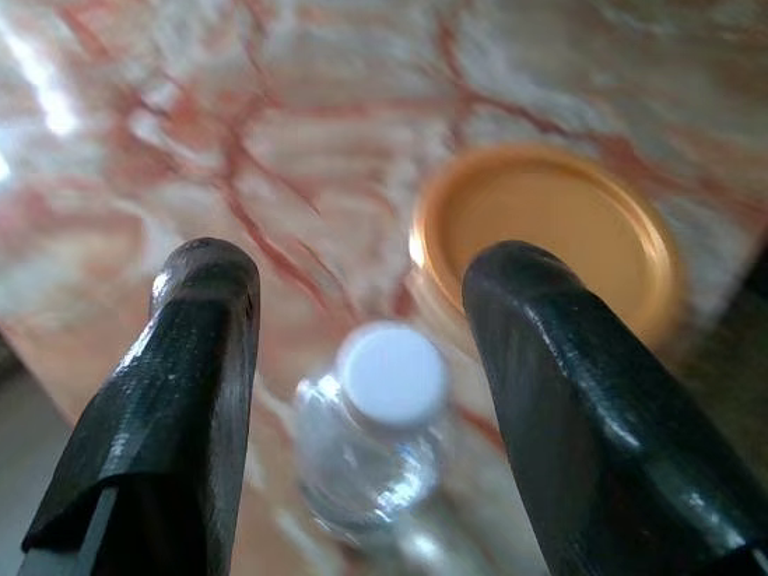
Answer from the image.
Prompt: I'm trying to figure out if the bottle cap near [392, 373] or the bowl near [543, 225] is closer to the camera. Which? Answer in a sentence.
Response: Measured from the camera, the closer of the bottle cap near [392, 373] and the bowl near [543, 225] is the bottle cap.

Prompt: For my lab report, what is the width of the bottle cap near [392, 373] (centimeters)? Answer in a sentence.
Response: Side to side, the width of the bottle cap near [392, 373] is about 2.7 cm.

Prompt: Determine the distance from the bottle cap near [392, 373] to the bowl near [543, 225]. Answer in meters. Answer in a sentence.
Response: A straight line from the bottle cap near [392, 373] to the bowl near [543, 225] would be 0.177 m long.

